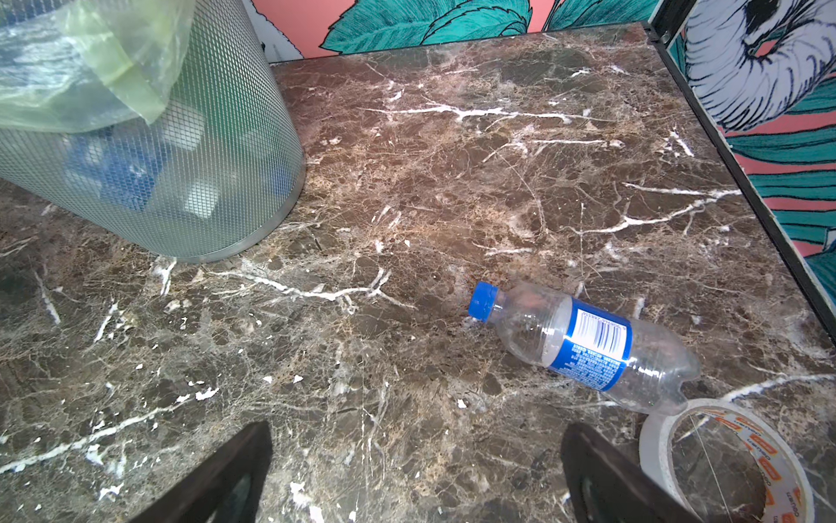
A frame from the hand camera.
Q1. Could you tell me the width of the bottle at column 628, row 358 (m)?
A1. 0.052 meters.

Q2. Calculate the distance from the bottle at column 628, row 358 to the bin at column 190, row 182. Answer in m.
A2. 0.359 meters.

